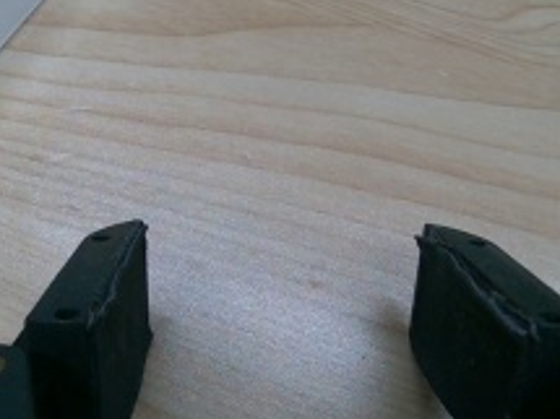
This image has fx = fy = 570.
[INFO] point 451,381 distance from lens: 8.3cm.
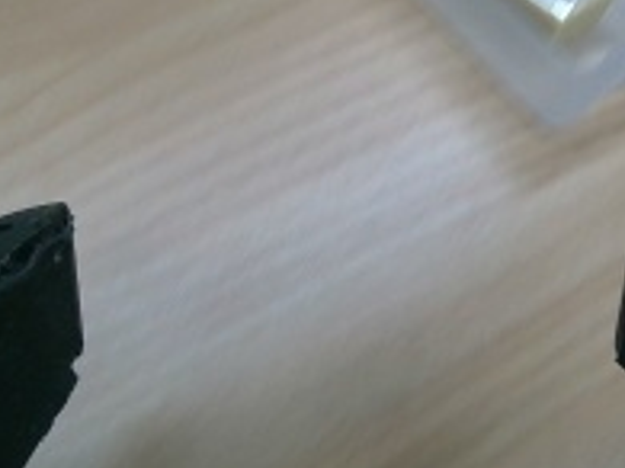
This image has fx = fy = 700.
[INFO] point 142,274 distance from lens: 13.5cm.
